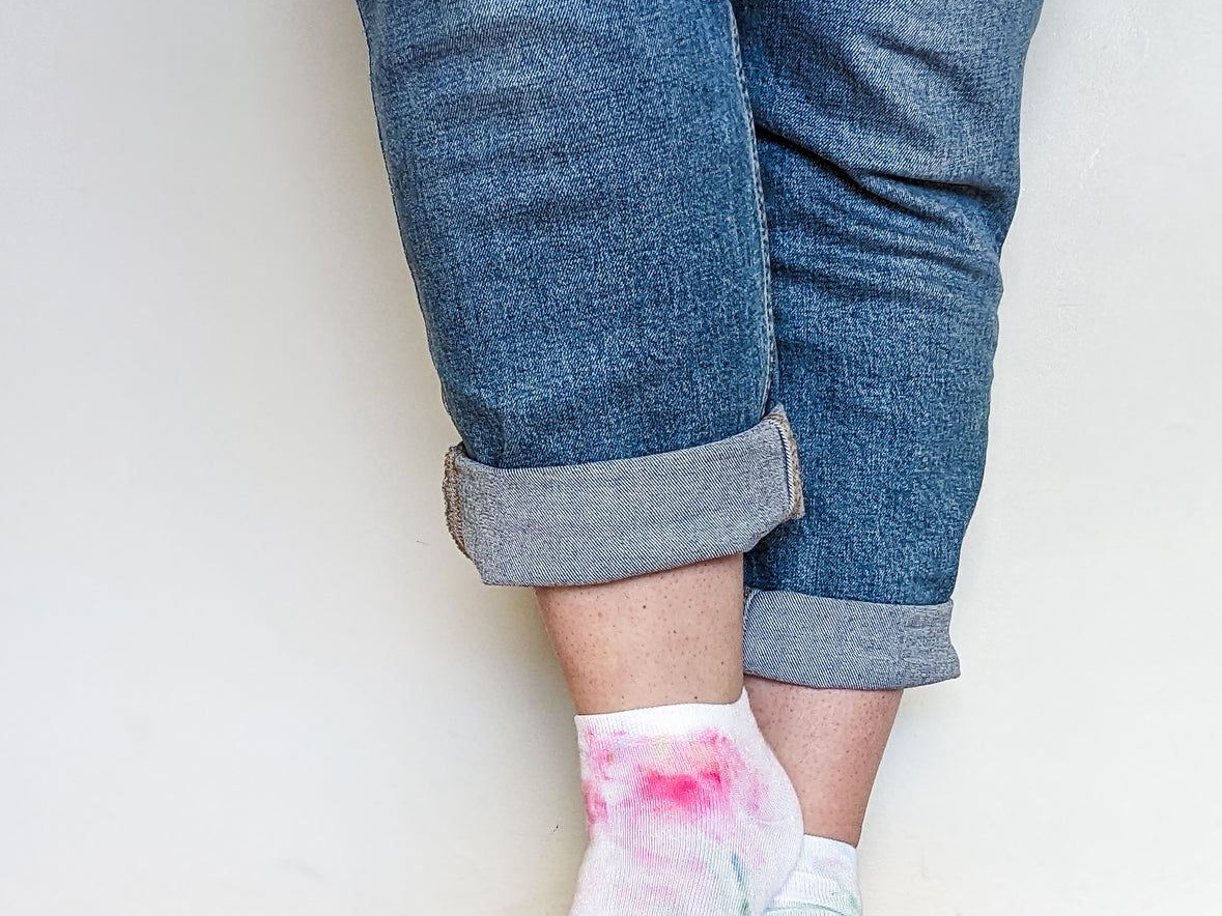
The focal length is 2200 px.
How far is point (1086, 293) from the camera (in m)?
1.105
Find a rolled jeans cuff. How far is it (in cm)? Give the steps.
Location: (624, 511)
Opposite edges: (452, 531), (799, 483)
Span in pixels = √((799 - 452)² + (531 - 483)²) = 350 px
Real span ≈ 13.8 cm
Depth = focal length · real span / span in pixels = 2200 · 13.8 / 350 = 86.7 cm
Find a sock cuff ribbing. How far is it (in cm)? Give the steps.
Location: (670, 720)
Opposite edges: (577, 726), (754, 717)
Span in pixels = √((754 - 577)² + (726 - 717)²) = 177 px
Real span ≈ 7.3 cm
Depth = focal length · real span / span in pixels = 2200 · 7.3 / 177 = 90.7 cm
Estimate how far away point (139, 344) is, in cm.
115.2
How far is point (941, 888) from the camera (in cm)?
113.8
